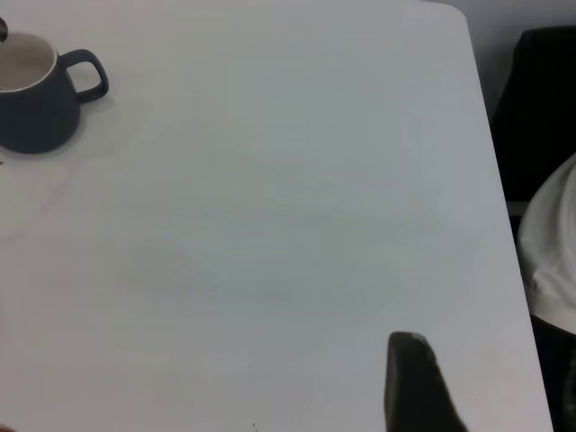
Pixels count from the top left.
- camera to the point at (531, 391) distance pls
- 18.6 in.
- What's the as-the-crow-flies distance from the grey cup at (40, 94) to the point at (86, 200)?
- 4.1 in.
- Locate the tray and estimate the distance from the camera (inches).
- Tray not visible.
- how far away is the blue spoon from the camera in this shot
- Not in the image.
